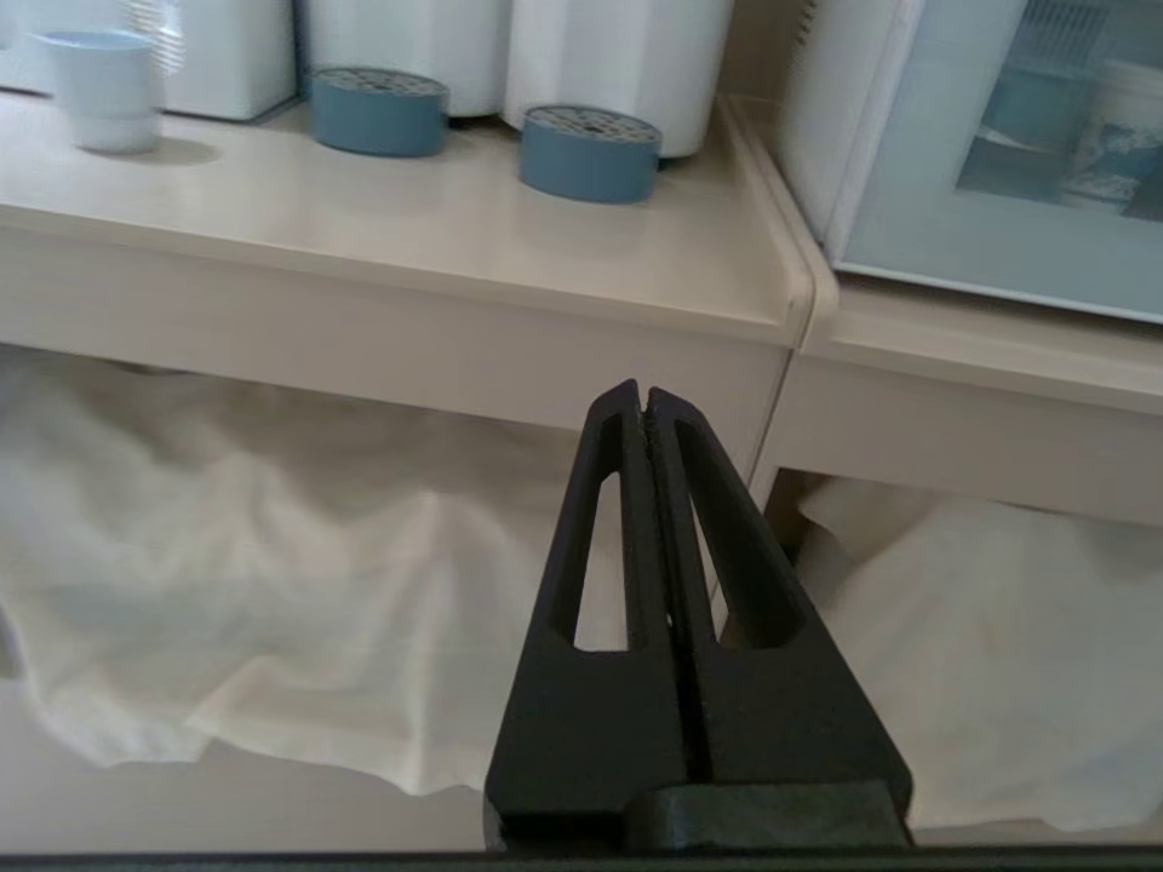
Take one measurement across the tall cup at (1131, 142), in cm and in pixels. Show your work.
True size ≈ 9.6 cm
Edge pixels: (1106, 211), (1158, 69)
Size in the image = √((1158 − 1106)² + (211 − 69)²) = 151 px
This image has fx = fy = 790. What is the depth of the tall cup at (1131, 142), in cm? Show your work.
Depth = focal length × true size / size in the image = 790 × 9.6 / 151 = 50.2 cm
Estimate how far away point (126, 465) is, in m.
0.783
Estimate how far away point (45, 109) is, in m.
0.663
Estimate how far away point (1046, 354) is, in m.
0.521
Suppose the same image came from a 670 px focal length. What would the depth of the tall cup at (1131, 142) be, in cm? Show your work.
Depth = focal length × true size / size in the image = 670 × 9.6 / 151 = 42.6 cm
